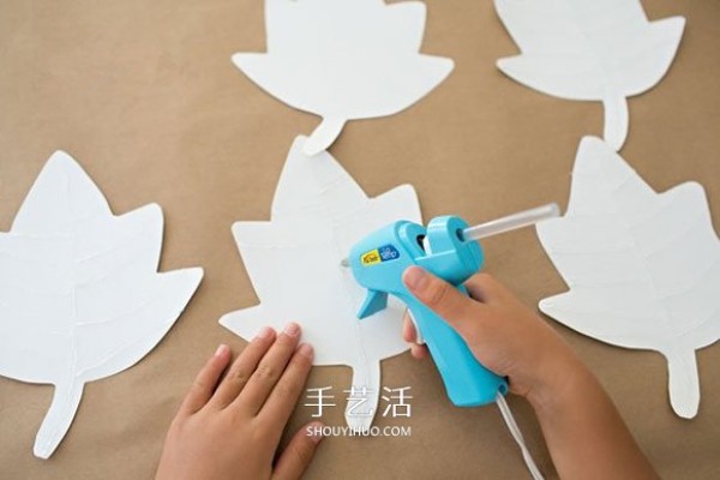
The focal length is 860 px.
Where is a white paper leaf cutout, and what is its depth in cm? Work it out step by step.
Pixel: (318, 271)
Edges: (299, 137), (352, 425)
Span in the image = √((352 − 299)² + (425 − 137)²) = 293 px
Real span ≈ 19.7 cm
Depth = focal length × real span ÷ span in the image = 860 × 19.7 ÷ 293 = 57.8 cm
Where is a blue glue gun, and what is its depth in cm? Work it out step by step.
Pixel: (447, 264)
Edges: (415, 223), (473, 406)
Span in the image = √((473 − 415)² + (406 − 223)²) = 192 px
Real span ≈ 10.9 cm
Depth = focal length × real span ÷ span in the image = 860 × 10.9 ÷ 192 = 48.8 cm
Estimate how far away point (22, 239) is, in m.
0.586
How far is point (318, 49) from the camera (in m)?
0.642
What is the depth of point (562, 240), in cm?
58.8
